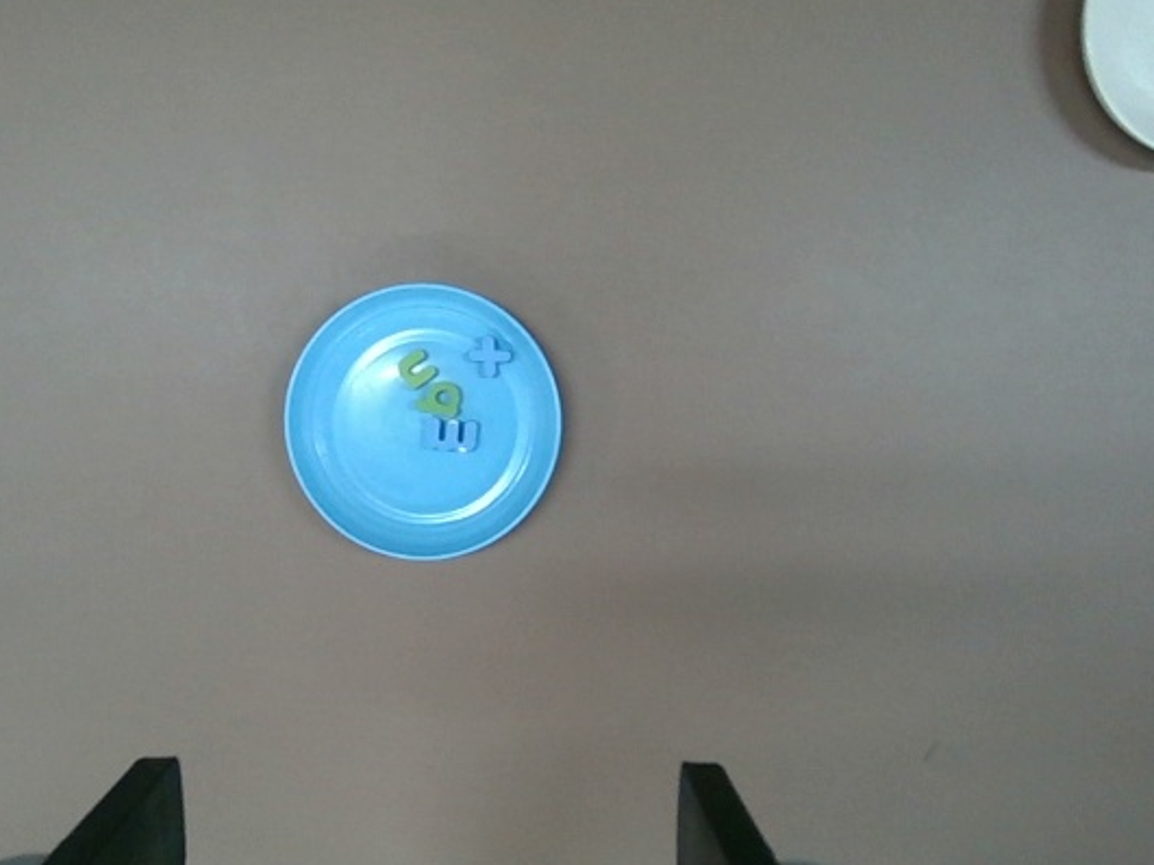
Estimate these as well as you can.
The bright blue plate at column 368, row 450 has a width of 20 cm.
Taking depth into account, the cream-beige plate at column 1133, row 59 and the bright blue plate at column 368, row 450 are 59 cm apart.
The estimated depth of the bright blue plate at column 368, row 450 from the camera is 63 cm.
